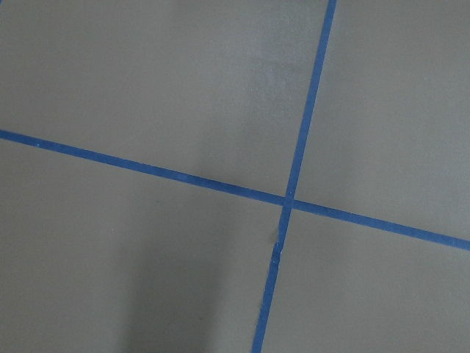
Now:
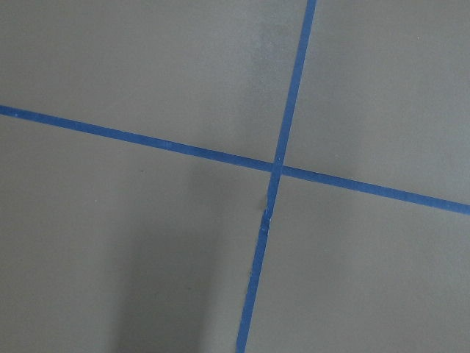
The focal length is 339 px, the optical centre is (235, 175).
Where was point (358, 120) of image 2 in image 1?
[367, 156]
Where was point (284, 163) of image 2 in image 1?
[295, 197]
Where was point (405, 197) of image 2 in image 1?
[412, 233]
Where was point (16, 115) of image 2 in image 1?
[38, 145]
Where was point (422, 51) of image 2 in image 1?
[429, 91]
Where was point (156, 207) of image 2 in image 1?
[171, 237]
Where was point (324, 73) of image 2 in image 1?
[334, 110]
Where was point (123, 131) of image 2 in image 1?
[140, 163]
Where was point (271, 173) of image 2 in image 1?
[282, 207]
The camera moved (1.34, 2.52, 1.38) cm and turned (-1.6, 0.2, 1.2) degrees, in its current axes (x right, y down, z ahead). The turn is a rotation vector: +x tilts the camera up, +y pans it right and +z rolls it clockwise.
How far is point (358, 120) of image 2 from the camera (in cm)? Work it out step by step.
Match in image 1: (367, 156)
Lens distortion: small
Corrected for the turn = (367, 156) rotated by (1.6, -0.2, -1.2) degrees = (365, 144)
Parallax in y = 144 − 120 = 24 px
Pixels from centre = 144 − 175 = -31 px
Depth = (focal length × move down − pixels from centre × move ahead) ÷ parallax = (339 × 2.52 − (-31) × 1.38) ÷ 24 = (854.28 − (-42.78)) ÷ 24 = 897.06 ÷ 24 = 37.4 cm
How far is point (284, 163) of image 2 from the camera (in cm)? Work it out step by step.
Match in image 1: (295, 197)
Lens distortion: small
Corrected for the turn = (295, 197) rotated by (1.6, -0.2, -1.2) degrees = (294, 186)
Parallax in y = 186 − 163 = 23 px
Pixels from centre = 186 − 175 = 11 px
Depth = (focal length × move down − pixels from centre × move ahead) ÷ parallax = (339 × 2.52 − 11 × 1.38) ÷ 23 = (854.28 − 15.18) ÷ 23 = 839.1 ÷ 23 = 36.5 cm
